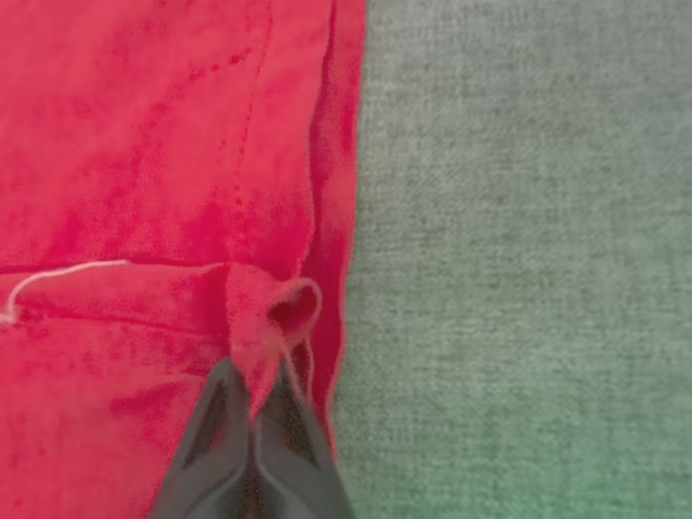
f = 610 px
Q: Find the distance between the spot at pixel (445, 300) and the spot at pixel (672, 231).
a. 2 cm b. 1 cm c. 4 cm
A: c
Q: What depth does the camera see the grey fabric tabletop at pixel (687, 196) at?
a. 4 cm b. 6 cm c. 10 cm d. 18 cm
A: c
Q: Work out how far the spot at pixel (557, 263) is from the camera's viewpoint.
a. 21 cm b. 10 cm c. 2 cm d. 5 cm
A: b
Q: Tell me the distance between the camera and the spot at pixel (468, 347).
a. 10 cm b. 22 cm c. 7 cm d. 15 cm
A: a
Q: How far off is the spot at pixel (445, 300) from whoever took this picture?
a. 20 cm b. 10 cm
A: b
